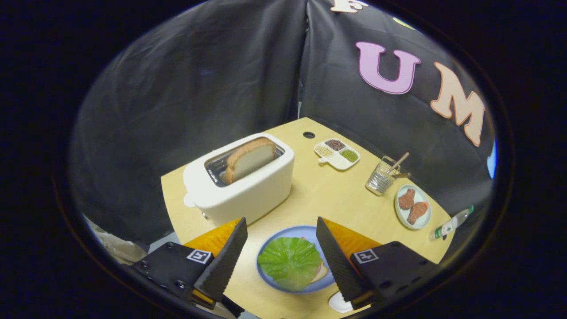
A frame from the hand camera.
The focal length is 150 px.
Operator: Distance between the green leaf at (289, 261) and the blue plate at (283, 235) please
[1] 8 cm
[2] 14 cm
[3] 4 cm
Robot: 1
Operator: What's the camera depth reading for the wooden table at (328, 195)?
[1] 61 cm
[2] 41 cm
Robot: 2
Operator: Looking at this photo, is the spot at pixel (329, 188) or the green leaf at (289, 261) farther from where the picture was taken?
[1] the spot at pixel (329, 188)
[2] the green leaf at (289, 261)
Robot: 1
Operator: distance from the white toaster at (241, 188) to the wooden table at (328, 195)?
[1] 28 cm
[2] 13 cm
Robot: 1
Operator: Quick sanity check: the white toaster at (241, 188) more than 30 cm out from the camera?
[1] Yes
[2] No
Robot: 2
